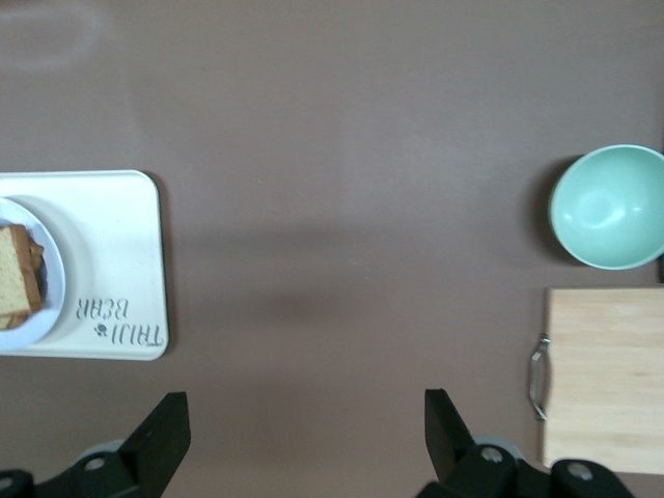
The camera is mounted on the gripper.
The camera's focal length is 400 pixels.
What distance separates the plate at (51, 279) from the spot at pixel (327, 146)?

442 mm.

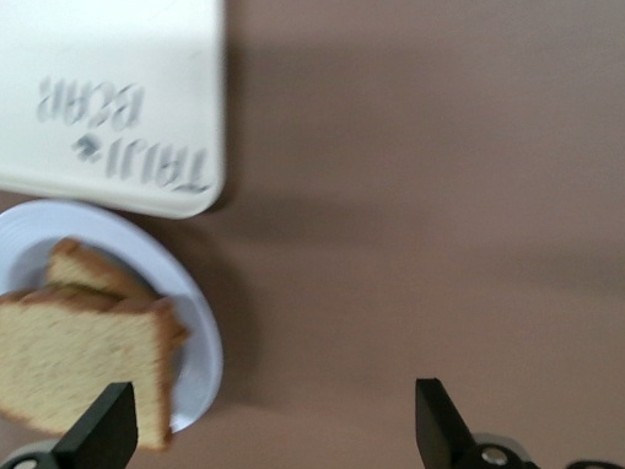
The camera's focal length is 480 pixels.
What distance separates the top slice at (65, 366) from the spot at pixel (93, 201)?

121 mm.

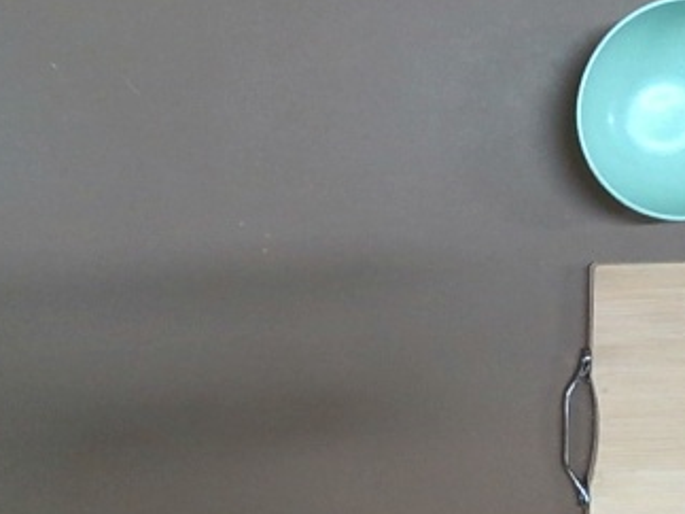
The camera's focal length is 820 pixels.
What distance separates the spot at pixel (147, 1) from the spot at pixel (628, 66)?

319 mm.

